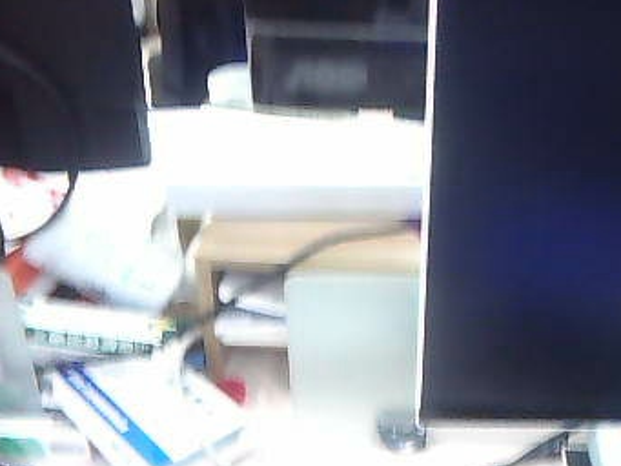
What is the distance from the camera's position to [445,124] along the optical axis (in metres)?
0.369

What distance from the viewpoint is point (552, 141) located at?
36.6 cm

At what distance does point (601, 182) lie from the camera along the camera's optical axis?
37.2 centimetres

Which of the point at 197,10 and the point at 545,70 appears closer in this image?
the point at 545,70

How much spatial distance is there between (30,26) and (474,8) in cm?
40.8

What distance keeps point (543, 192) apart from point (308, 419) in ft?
1.228

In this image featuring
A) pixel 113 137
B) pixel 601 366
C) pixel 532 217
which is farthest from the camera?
pixel 113 137

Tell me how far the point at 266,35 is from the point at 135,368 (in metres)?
0.295

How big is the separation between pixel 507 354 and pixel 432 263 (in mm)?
68

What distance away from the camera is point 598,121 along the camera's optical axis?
1.177 feet

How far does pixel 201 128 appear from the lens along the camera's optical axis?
0.836m

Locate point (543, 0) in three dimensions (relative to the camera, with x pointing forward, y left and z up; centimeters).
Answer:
(33.9, -9.8, 9.8)

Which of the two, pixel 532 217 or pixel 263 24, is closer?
pixel 532 217

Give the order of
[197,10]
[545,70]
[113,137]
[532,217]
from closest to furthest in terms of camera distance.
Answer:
[545,70], [532,217], [113,137], [197,10]

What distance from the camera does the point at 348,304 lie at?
627 mm

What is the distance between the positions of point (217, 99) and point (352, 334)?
1.289 ft

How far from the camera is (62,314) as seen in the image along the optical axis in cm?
72.9

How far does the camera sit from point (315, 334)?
0.645 metres

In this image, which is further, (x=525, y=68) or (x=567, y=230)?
(x=567, y=230)

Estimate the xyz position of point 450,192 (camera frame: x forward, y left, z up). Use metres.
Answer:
(0.384, -0.066, 0.019)

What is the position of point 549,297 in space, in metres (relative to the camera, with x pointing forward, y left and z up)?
(0.405, -0.119, -0.033)

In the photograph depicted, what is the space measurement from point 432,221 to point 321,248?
0.311m

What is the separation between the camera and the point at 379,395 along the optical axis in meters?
0.669
